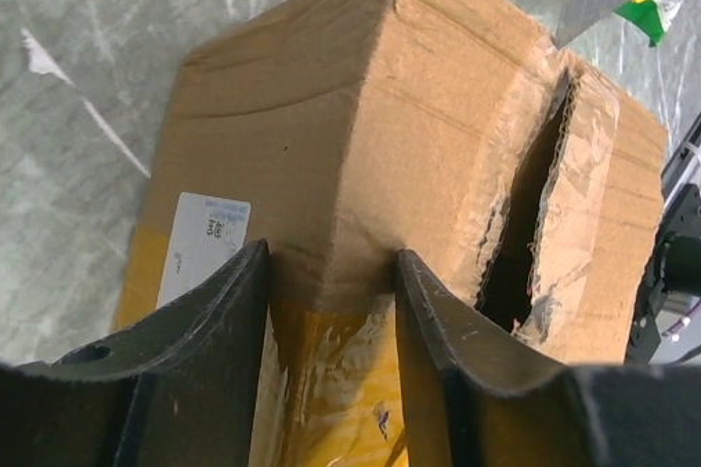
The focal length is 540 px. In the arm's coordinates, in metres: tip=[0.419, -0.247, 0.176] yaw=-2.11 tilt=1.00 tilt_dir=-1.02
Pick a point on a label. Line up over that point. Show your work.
Label: at (208, 238)
Spot straight below the gripper: (333, 258)
Offset right in the image ~ -0.015 m
Offset up in the image ~ 0.000 m
Image right, in the arm's axes = (cos(yaw), sin(yaw)) = (cos(-2.11), sin(-2.11)) = (-0.513, -0.858)
Image up, in the arm's axes = (-sin(yaw), cos(yaw)) = (0.858, -0.513)
Move = offset right * image right + offset up * image up = -0.015 * (-0.513, -0.858) + 0.000 * (0.858, -0.513) = (0.008, 0.013) m
New position = tip + move = (0.419, -0.247) + (0.008, 0.013) = (0.427, -0.234) m
Length of the move = sqrt(0.008**2 + 0.013**2) = 0.015 m
Lined up already (within 0.02 m)? 0.015 < 0.02, so yes
